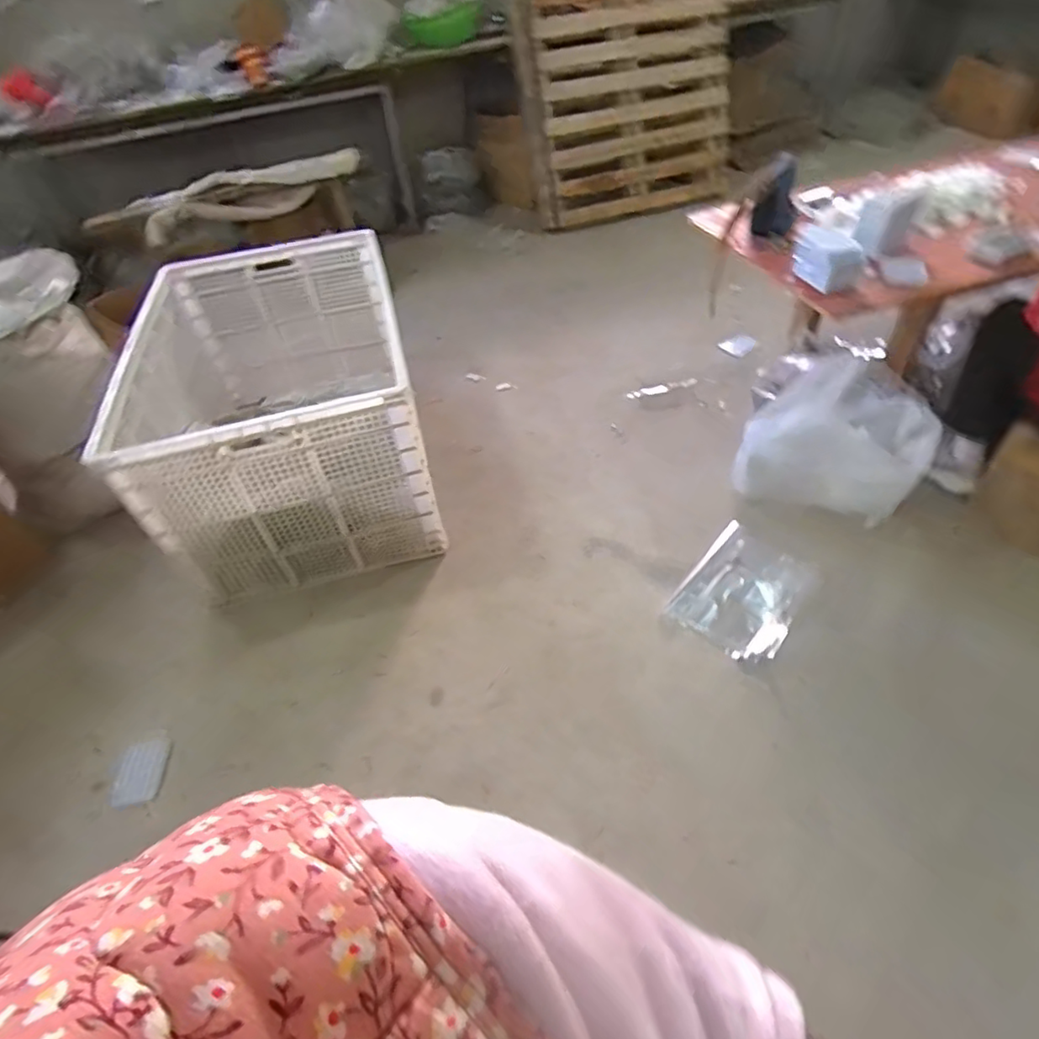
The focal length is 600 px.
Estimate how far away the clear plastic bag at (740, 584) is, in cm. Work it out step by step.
Edge pixels: (790, 555), (726, 656)
Actual size: about 28.8 cm
Apparent size = sqrt((790 - 726)^2 + (656 - 555)^2) = 120 px
Distance from the camera = focal length * actual size / apparent size = 600 * 28.8 / 120 = 144.0 cm
